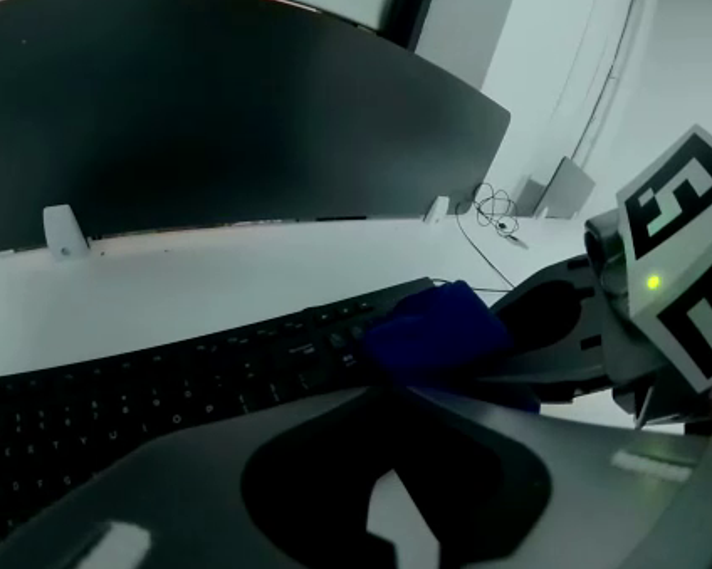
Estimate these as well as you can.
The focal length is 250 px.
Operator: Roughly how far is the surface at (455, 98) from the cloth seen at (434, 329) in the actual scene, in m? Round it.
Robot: Best guess: 0.36 metres.
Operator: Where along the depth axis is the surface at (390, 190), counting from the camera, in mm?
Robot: I'd say 383 millimetres.
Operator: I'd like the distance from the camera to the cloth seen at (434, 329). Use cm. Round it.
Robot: Depth: 15 centimetres.
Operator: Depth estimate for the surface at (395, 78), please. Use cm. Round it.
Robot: I'd say 25 centimetres.
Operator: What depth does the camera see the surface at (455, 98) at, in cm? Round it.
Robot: It's about 31 centimetres away.
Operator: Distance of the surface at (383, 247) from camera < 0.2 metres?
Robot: No
